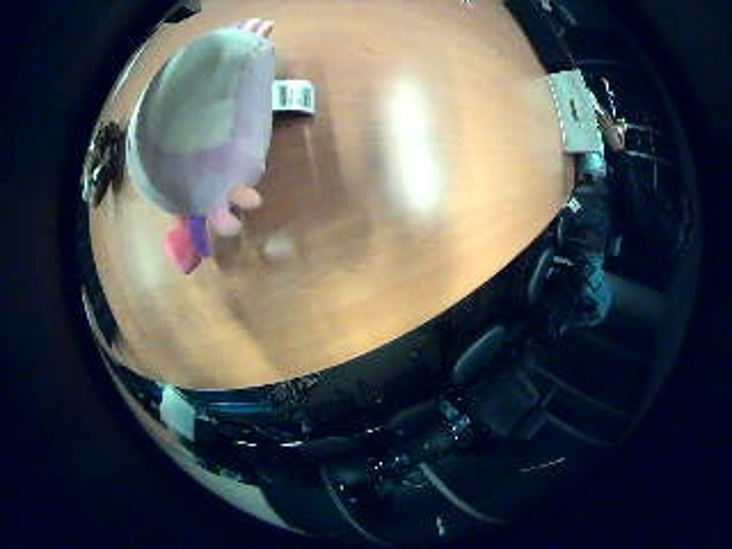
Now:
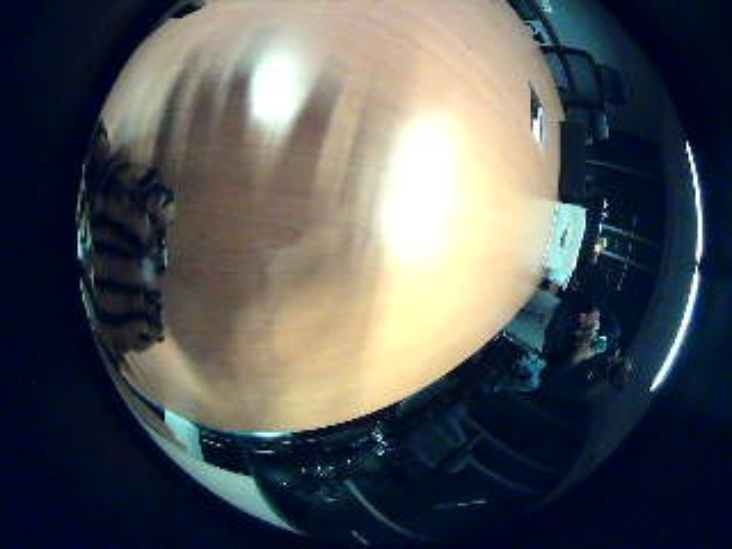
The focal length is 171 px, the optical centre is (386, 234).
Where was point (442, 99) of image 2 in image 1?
out of view
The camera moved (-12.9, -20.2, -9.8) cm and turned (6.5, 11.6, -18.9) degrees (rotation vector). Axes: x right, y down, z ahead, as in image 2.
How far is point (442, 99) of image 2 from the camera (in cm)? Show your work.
Same point in image 1: out of view, so can't triangulate
Depth by eye: about 13.3 cm
